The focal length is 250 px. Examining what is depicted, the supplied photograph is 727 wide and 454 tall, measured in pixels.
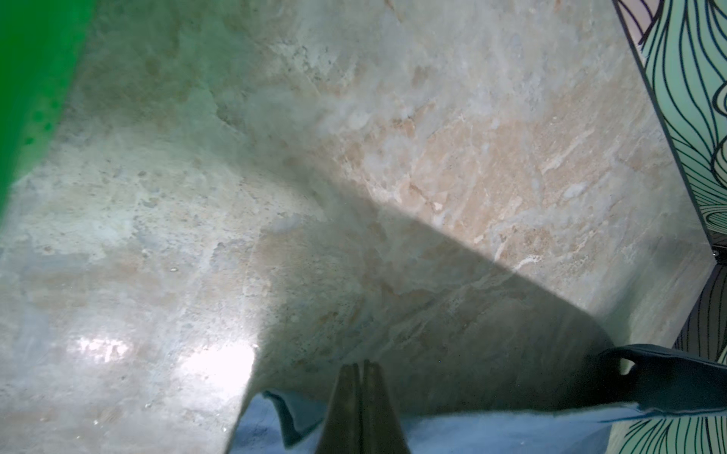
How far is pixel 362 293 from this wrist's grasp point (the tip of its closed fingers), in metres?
0.08

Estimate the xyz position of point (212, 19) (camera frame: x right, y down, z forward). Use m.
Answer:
(-0.064, -0.086, 0.111)

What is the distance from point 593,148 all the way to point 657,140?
5.06 inches

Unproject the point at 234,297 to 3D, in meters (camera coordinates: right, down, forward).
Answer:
(-0.069, 0.035, 0.141)

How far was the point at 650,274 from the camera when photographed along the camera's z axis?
0.37 metres

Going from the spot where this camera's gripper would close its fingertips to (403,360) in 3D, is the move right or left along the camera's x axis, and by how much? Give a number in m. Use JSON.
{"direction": "right", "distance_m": 0.036}

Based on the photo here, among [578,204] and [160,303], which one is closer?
[160,303]

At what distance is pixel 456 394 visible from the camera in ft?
0.81

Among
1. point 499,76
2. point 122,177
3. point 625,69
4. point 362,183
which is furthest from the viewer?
point 625,69

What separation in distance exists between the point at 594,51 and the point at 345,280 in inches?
11.00

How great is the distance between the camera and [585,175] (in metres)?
0.26

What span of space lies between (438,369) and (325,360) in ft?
0.37

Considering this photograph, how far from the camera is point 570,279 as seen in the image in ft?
0.94

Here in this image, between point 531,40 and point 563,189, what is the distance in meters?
0.13

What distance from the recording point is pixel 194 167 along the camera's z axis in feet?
0.40

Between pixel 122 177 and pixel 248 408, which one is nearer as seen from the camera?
pixel 122 177

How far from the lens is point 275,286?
0.15 meters

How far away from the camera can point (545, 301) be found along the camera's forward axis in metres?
0.28

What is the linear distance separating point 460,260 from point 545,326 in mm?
170

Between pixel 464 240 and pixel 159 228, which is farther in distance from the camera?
pixel 464 240

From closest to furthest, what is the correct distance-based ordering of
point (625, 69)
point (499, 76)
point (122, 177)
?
1. point (122, 177)
2. point (499, 76)
3. point (625, 69)

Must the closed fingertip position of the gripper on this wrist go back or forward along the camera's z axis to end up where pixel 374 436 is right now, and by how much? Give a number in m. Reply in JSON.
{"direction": "back", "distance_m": 0.034}

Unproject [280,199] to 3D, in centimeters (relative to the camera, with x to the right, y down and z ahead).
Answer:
(-4.3, -1.5, 14.0)

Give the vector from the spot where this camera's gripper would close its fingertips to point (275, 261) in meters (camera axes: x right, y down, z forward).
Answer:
(-0.048, -0.034, 0.051)

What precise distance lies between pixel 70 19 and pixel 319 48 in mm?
95

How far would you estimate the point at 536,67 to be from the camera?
0.20 m

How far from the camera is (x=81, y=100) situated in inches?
3.96
